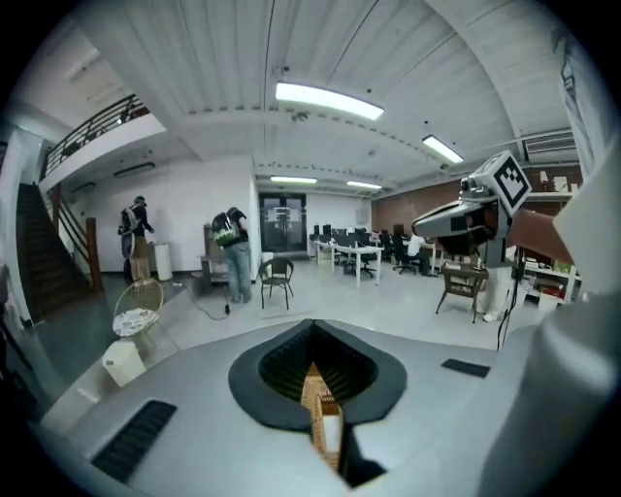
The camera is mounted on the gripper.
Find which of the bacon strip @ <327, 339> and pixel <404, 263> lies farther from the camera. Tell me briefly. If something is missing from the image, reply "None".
None
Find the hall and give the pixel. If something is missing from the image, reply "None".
<233, 254>
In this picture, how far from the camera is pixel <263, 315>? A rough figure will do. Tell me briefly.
Its depth is about 1.8 m.
